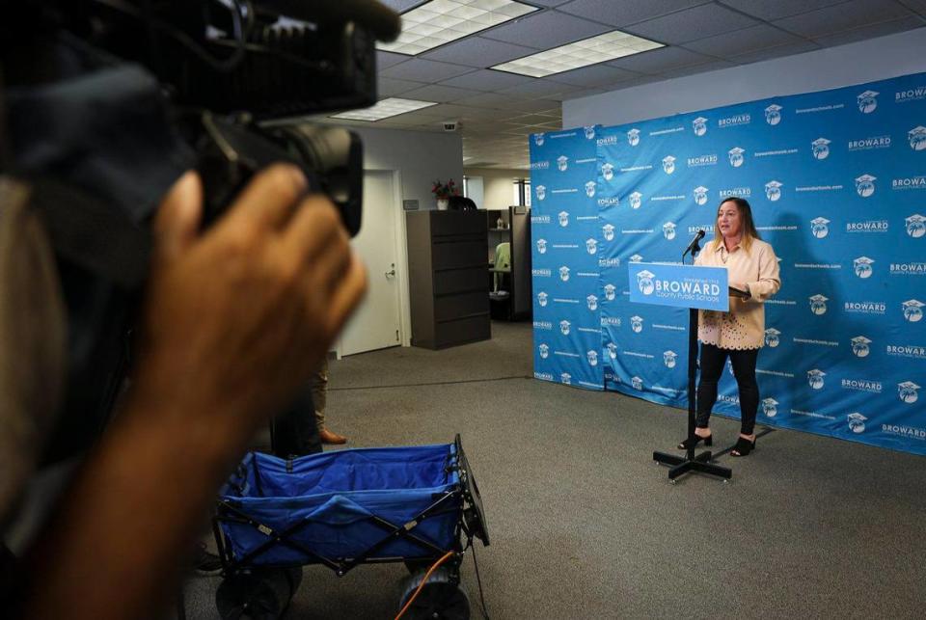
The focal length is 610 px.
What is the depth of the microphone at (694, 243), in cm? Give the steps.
Edges: (703, 229), (684, 257)
Physical span across the line of sight ≈ 20.9 cm
Span in pixels = sqrt((703 - 684)^2 + (257 - 229)^2) = 34 px
Distance from the camera = focal length * physical span / span in pixels = 610 * 20.9 / 34 = 375.0 cm
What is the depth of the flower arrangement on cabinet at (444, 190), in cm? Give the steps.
Edges: (431, 189), (461, 189)
Physical span across the line of sight ≈ 39.0 cm
Span in pixels = 461 - 431 = 30 px
Distance from the camera = focal length * physical span / span in pixels = 610 * 39.0 / 30 = 793.0 cm
